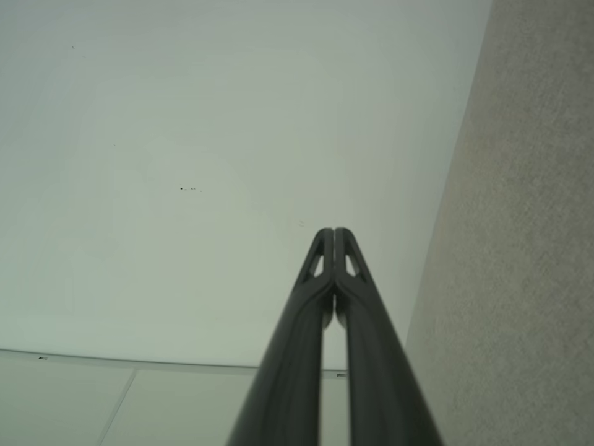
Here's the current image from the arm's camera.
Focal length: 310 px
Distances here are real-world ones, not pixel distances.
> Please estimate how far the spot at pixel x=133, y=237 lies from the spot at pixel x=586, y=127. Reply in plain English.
Roughly 87.2 centimeters.
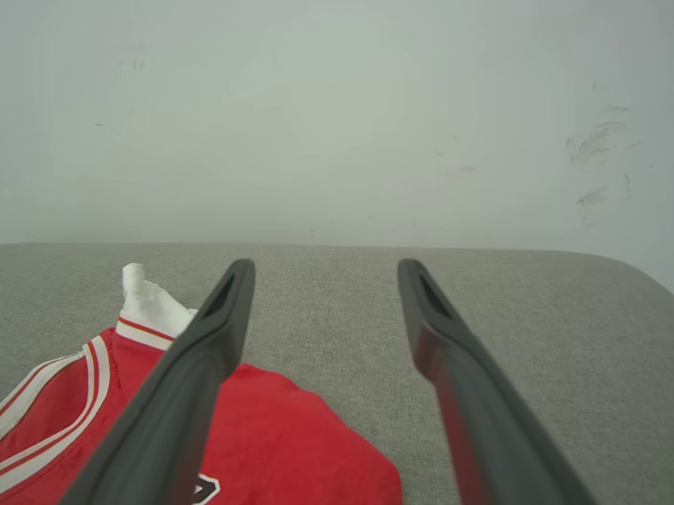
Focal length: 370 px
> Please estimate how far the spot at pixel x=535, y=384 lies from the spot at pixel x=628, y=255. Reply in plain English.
Roughly 52.1 centimeters.
